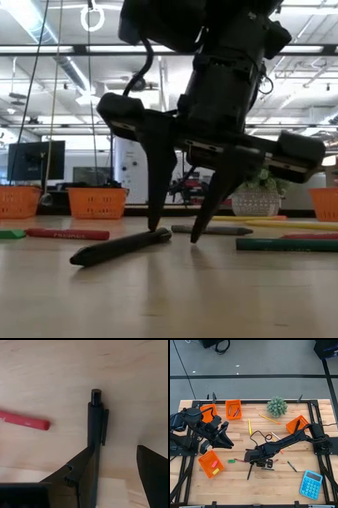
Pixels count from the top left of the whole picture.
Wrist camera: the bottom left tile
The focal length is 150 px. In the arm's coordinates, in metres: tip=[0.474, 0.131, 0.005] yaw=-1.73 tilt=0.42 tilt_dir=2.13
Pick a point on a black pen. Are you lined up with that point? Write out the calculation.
Black pen: at (94, 428)
Where the gripper would land: (119, 445)
Gap right in the picture ≈ -0.018 m
Gap up in the picture ≈ 0.015 m
Picture right, in the arm's axes = (cos(yaw), sin(yaw)) = (cos(-1.73), sin(-1.73)) = (-0.159, -0.987)
Picture up, in the arm's axes = (-sin(yaw), cos(yaw)) = (0.987, -0.159)
Move = gap right × picture right + gap up × picture up = -0.018 × (-0.159, -0.987) + 0.015 × (0.987, -0.159) = (0.018, 0.015) m
Goal = tip + move = (0.474, 0.131) + (0.018, 0.015) = (0.492, 0.146) m
Distance to move = √(0.018² + 0.015²) = 0.023 m
Lined up (within 0.02 m)? 0.023 ≥ 0.02, so no
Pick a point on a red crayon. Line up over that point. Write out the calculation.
Red crayon: at (7, 417)
Where the gripper would land: (119, 445)
Gap right in the picture ≈ -0.097 m
Gap up in the picture ≈ 0.009 m
Picture right, in the arm's axes = (cos(yaw), sin(yaw)) = (cos(-1.73), sin(-1.73)) = (-0.159, -0.987)
Picture up, in the arm's axes = (-sin(yaw), cos(yaw)) = (0.987, -0.159)
Move = gap right × picture right + gap up × picture up = -0.097 × (-0.159, -0.987) + 0.009 × (0.987, -0.159) = (0.024, 0.094) m
Goal = tip + move = (0.474, 0.131) + (0.024, 0.094) = (0.498, 0.225) m
Distance to move = √(0.024² + 0.094²) = 0.097 m
Lined up to begin with (within 0.02 m)? 0.097 ≥ 0.02, so no
